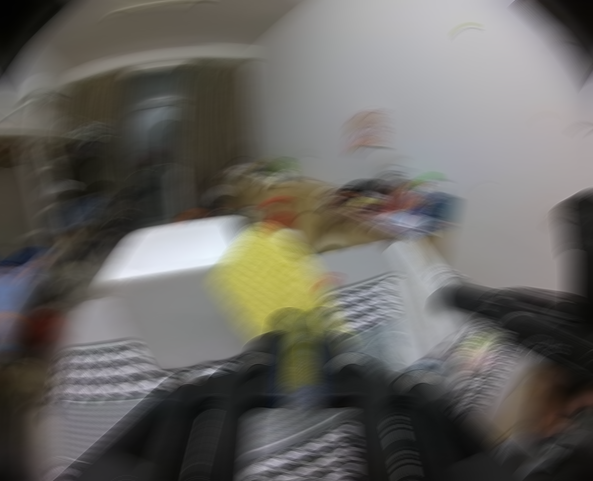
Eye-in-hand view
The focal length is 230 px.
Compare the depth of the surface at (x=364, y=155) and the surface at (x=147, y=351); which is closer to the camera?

The surface at (x=147, y=351).

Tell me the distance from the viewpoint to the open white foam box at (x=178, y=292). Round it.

0.2 m.

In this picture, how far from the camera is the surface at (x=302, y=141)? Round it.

2.2 m.

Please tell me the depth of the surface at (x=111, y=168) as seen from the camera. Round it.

2.4 m.

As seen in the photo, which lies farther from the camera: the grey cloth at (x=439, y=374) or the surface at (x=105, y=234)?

The surface at (x=105, y=234).

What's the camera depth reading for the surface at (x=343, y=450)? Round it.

0.2 m.

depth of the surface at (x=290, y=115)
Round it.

2.3 m.

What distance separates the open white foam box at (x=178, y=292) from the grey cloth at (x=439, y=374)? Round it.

0.4 m.

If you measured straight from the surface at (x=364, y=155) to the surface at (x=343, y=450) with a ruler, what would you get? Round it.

1.7 m.

